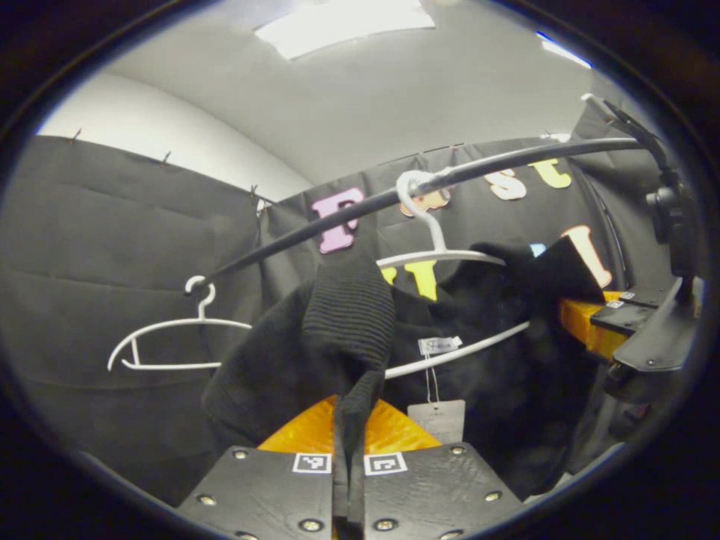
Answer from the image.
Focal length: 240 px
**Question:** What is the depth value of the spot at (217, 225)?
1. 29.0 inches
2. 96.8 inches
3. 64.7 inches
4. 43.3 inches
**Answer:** 4. 43.3 inches

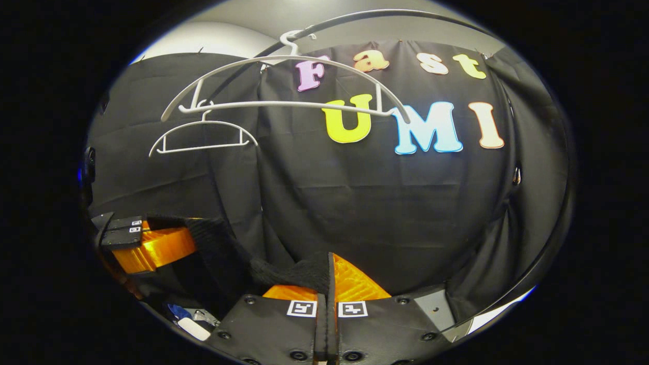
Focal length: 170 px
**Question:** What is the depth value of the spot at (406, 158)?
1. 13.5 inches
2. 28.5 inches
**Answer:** 2. 28.5 inches

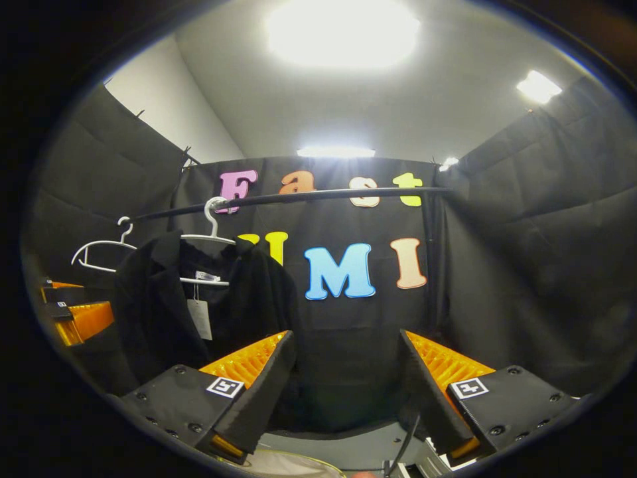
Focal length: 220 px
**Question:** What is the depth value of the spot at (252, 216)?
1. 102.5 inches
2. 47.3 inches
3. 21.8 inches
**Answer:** 2. 47.3 inches

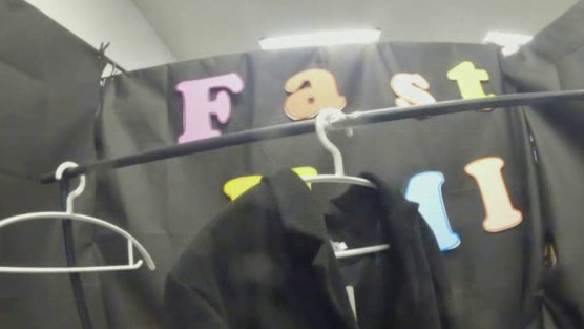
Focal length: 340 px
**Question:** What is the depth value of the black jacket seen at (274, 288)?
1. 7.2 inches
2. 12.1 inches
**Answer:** 2. 12.1 inches

